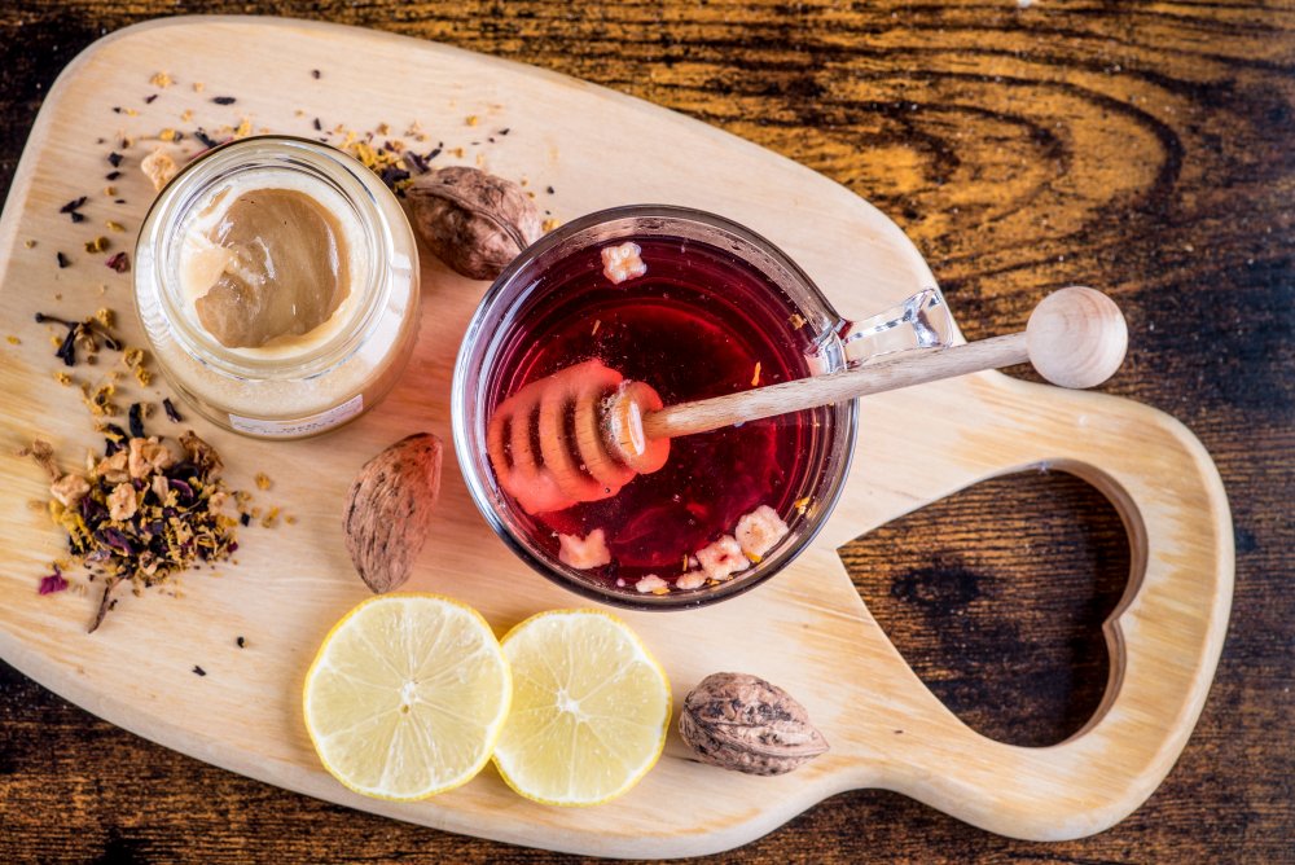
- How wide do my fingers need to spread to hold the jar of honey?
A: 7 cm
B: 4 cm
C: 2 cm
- A: 7 cm
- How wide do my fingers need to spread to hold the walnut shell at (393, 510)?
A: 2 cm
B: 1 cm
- A: 2 cm
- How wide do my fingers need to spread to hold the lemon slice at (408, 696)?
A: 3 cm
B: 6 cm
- B: 6 cm
